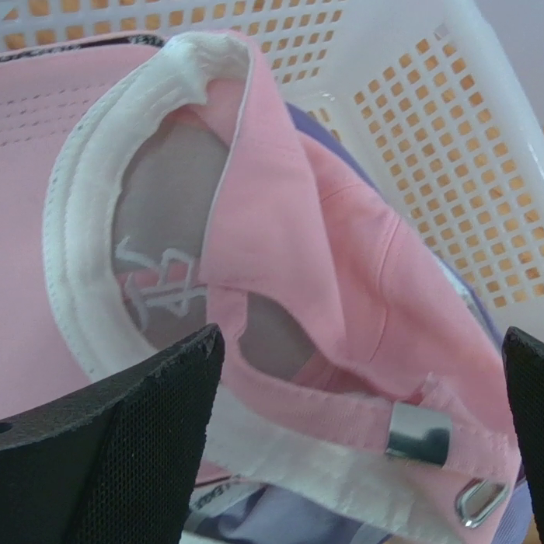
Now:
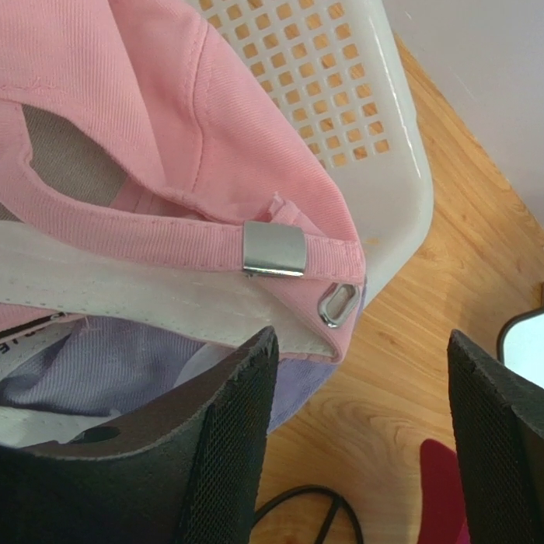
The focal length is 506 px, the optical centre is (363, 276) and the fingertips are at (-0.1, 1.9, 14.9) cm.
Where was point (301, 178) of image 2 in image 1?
[466, 353]
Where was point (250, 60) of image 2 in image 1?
[433, 212]
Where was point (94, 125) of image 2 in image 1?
[296, 306]
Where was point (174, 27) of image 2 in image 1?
[372, 221]
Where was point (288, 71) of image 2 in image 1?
[467, 219]
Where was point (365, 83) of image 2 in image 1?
[540, 226]
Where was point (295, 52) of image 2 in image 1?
[473, 203]
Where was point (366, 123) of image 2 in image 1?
out of view
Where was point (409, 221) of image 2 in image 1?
out of view
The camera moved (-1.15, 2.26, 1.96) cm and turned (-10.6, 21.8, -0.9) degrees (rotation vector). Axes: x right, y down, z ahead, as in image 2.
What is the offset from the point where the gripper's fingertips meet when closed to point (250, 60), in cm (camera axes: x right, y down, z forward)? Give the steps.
Match in image 1: (433, 212)
Lens distortion: small
With the camera's turn undone = (433, 212) rotated by (10.6, -21.8, 0.9) degrees = (238, 110)
Shift in y = 110 − 60 = 50 px
Pixels from centre = 110 − 276 = -166 px
Depth = (focal length × move down − pixels from centre × move ahead) ÷ shift = (506 × 2.26 − (-166) × 1.96) ÷ 50 = (1143.56 − (-325.36)) ÷ 50 = 1468.92 ÷ 50 = 29.4 cm
Right of the camera ≈ -6.6 cm
Down from the camera ≈ -12.7 cm
From the fingertips = (right, down, depth) − fingertips = (-6.6, -12.7, 29.4) − (-0.1, 1.9, 14.9) = (-6.5, -14.6, 14.5) cm
Between the fingers? no
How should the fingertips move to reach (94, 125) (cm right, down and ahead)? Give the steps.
Match in image 1: (296, 306)
Lens distortion: small
With the camera's turn undone = (296, 306) rotated by (10.6, -21.8, 0.9) degrees = (77, 206)
Shift in y = 206 − 125 = 81 px
Pixels from centre = 206 − 276 = -70 px
Depth = (focal length × move down − pixels from centre × move ahead) ÷ shift = (506 × 2.26 − (-70) × 1.96) ÷ 81 = (1143.56 − (-137.2)) ÷ 81 = 1280.76 ÷ 81 = 15.8 cm
Right of the camera = (x − centre x) × depth ÷ focal length = (94 − 363) × 15.8 ÷ 506 = -8.4 cm
Down from the camera = (y − centre y) × depth ÷ focal length = (125 − 276) × 15.8 ÷ 506 = -4.7 cm
From the fingertips = (right, down, depth) − fingertips = (-8.4, -4.7, 15.8) − (-0.1, 1.9, 14.9) = (-8.3, -6.6, 0.9) cm
Between the fingers? no
